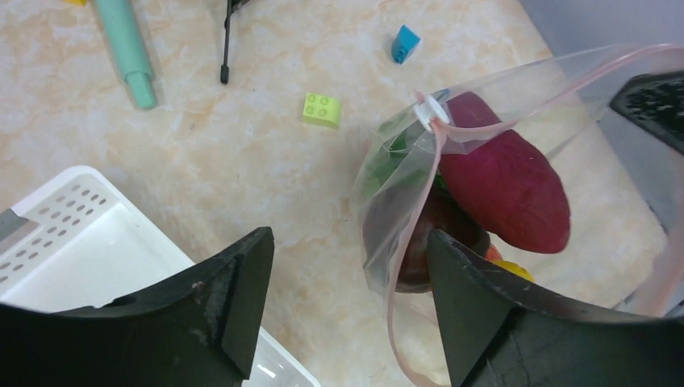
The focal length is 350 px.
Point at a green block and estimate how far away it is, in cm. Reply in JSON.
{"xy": [321, 106], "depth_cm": 43.0}
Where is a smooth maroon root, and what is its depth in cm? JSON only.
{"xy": [502, 181], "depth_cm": 17.9}
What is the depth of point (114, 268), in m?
0.353
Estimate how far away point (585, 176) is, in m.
0.515
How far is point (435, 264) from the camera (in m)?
0.132
